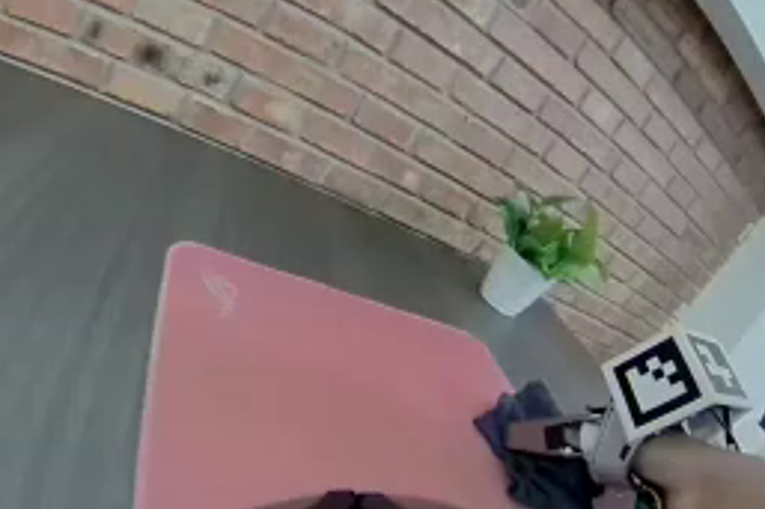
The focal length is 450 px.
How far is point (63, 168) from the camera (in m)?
0.396
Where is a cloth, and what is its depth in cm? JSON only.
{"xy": [558, 486], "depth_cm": 35.5}
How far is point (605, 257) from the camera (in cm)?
100.1
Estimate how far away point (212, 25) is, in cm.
57.6
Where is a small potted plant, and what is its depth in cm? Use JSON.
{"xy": [549, 245], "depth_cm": 68.9}
